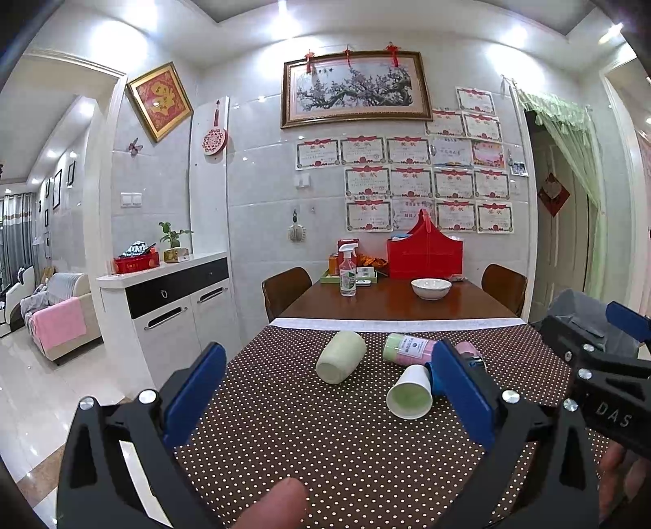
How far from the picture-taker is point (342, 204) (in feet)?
4.935

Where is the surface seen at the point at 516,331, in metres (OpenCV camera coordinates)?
(0.560, 0.176, 0.569)

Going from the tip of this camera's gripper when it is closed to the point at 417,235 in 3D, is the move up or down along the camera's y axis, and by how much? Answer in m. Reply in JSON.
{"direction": "up", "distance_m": 0.229}

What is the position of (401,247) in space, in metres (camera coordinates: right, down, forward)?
(0.394, -0.134, 1.293)

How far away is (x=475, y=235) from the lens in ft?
4.491

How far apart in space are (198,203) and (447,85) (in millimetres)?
1991

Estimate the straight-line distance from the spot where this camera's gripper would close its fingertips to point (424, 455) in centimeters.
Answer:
29.7

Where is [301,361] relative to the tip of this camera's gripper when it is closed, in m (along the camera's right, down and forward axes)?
(-0.060, 0.174, 0.426)

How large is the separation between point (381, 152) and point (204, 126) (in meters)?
1.364

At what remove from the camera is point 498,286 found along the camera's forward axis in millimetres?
1084

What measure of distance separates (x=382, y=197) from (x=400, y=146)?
14.10 inches

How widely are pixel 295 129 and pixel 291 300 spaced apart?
3.676ft

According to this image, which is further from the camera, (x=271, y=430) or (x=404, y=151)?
(x=404, y=151)

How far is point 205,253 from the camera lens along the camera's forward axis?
5.584ft

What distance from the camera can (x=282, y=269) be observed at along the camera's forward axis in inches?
65.49

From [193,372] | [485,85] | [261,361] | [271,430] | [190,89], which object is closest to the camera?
[193,372]

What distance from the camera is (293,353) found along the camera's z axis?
594 millimetres

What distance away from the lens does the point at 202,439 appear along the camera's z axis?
0.293 metres

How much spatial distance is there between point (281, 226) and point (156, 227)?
0.874 meters

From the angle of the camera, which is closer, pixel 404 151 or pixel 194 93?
pixel 404 151

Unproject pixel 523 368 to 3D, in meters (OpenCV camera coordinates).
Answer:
(0.439, 0.215, 0.403)

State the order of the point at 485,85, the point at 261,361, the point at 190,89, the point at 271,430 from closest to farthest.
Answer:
the point at 271,430
the point at 261,361
the point at 485,85
the point at 190,89

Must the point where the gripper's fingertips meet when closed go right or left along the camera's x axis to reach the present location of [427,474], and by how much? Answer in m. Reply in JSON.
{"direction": "right", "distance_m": 0.132}

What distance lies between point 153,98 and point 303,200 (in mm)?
1368

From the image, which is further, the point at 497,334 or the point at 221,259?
the point at 221,259

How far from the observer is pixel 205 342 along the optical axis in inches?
55.36

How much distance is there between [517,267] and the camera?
4.391 ft
